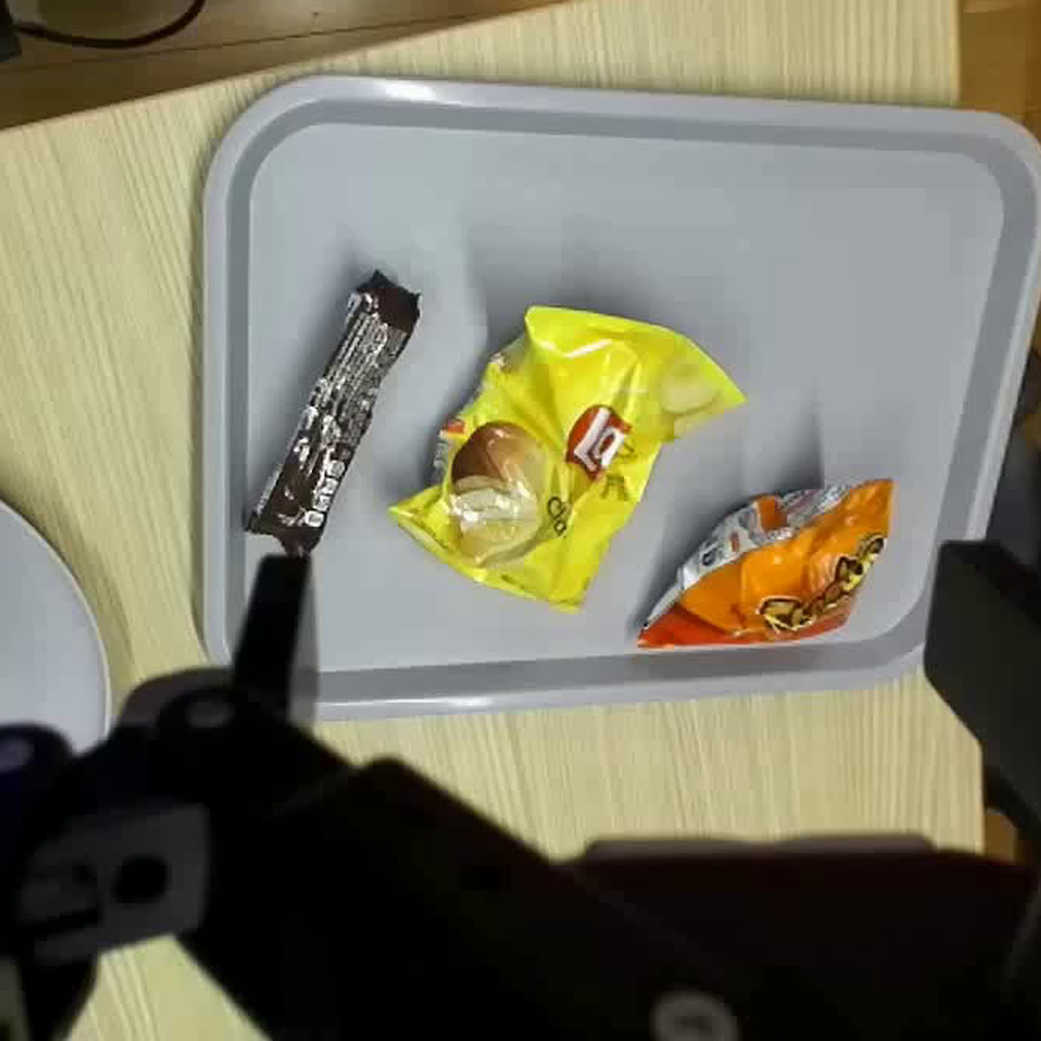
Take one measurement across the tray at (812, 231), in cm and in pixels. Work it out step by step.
True size ≈ 30.2 cm
Edges: (611, 699), (634, 93)
Apparent size = √((634 - 611)² + (699 - 93)²) = 606 px
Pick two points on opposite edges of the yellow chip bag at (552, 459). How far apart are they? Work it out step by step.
True size ≈ 14.4 cm
Edges: (462, 573), (658, 327)
Apparent size = √((658 - 462)² + (573 - 327)²) = 315 px
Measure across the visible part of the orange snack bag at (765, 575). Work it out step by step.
True size ≈ 7.2 cm
Edges: (757, 498), (773, 640)
Apparent size = √((773 - 757)² + (640 - 498)²) = 143 px
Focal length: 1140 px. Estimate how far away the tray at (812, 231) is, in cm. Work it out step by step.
Distance = focal length · true size / apparent size = 1140 · 30.2 / 606 = 56.8 cm
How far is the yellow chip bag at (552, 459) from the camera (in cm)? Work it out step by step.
Distance = focal length · true size / apparent size = 1140 · 14.4 / 315 = 52.1 cm
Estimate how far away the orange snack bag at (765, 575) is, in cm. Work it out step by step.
Distance = focal length · true size / apparent size = 1140 · 7.2 / 143 = 57.4 cm
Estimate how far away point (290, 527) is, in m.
0.52
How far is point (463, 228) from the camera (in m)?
0.52
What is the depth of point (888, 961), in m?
0.08
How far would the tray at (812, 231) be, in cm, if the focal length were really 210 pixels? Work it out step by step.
Distance = focal length · true size / apparent size = 210 · 30.2 / 606 = 10.5 cm
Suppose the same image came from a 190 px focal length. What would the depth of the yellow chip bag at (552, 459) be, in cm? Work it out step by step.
Distance = focal length · true size / apparent size = 190 · 14.4 / 315 = 8.7 cm
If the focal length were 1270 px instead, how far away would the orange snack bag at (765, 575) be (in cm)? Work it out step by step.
Distance = focal length · true size / apparent size = 1270 · 7.2 / 143 = 63.9 cm
